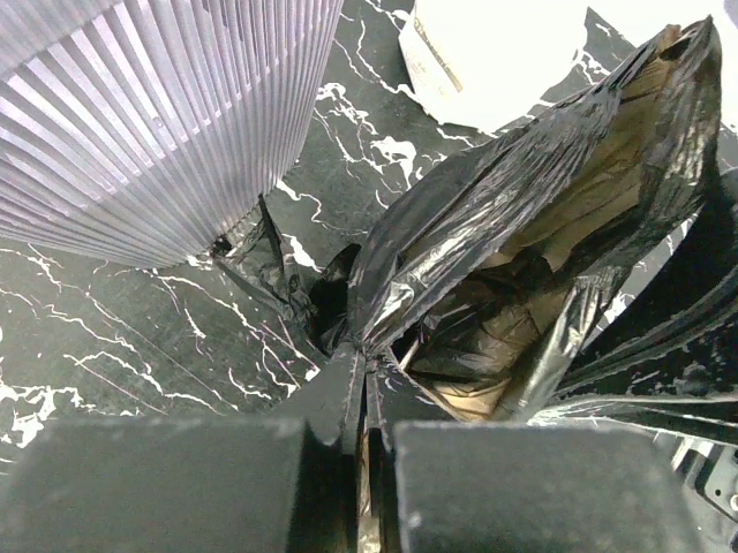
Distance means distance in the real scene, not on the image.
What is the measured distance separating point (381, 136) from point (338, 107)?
4.5 cm

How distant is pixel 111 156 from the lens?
140 millimetres

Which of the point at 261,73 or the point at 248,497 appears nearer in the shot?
the point at 248,497

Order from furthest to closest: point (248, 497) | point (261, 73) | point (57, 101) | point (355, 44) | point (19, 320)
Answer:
point (355, 44), point (19, 320), point (261, 73), point (57, 101), point (248, 497)

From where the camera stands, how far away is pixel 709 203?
0.379 feet

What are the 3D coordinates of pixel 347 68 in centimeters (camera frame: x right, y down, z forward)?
(-2.0, -18.9, 39.8)

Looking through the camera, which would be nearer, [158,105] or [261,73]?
[158,105]

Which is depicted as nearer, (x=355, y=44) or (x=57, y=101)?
(x=57, y=101)

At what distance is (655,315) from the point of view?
0.139 metres

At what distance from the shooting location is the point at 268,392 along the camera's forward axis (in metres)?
0.355

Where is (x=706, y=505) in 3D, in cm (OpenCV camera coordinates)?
(30.8, 20.6, 40.9)

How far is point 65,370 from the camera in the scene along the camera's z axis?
33.0 cm

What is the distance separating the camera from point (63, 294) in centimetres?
33.6

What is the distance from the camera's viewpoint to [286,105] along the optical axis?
230 mm

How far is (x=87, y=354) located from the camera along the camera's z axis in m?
0.334

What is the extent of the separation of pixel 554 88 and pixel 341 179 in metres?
0.232

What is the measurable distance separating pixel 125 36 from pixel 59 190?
6.5 centimetres

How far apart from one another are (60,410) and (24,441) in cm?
3.0

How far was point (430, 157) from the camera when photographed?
1.319ft

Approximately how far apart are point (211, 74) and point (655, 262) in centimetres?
43.5

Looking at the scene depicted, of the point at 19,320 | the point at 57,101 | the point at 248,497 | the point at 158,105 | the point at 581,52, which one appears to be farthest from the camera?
the point at 581,52

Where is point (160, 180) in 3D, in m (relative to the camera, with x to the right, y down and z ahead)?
(-0.086, -0.041, 0.183)

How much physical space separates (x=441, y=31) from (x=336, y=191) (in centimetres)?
14.5
